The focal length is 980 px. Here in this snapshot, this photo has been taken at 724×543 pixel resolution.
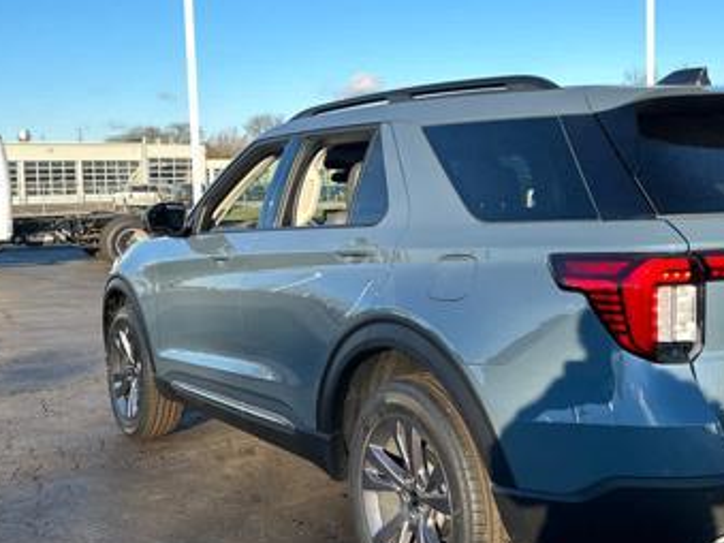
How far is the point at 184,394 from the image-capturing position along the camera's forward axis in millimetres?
5098

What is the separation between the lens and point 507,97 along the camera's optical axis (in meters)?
3.27

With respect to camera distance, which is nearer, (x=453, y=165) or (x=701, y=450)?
(x=701, y=450)

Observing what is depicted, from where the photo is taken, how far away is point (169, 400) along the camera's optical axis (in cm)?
558

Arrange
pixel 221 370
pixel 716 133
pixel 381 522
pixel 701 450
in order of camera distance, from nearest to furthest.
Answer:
pixel 701 450 < pixel 716 133 < pixel 381 522 < pixel 221 370

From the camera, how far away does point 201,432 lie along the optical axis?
597cm

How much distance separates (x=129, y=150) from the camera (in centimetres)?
5863

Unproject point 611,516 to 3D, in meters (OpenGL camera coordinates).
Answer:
(0.69, -0.68, -2.67)

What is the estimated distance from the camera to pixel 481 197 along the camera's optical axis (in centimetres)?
319

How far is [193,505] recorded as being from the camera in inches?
185

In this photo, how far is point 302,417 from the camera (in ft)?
13.0

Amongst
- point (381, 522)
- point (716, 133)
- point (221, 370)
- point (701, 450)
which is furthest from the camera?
point (221, 370)

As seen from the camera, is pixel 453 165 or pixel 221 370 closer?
pixel 453 165

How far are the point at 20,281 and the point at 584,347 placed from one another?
46.1 feet

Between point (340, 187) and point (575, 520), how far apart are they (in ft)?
5.92

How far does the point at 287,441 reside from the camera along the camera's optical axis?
4.12 meters

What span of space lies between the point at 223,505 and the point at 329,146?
1.77 meters

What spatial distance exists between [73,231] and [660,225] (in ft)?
55.3

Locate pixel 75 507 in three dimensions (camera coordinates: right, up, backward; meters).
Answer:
(-1.31, -1.09, -4.73)

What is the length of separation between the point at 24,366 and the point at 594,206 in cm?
644

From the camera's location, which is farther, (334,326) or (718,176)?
(334,326)

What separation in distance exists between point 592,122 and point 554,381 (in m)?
0.82

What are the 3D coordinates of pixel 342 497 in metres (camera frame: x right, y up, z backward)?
(-0.08, -1.07, -4.72)
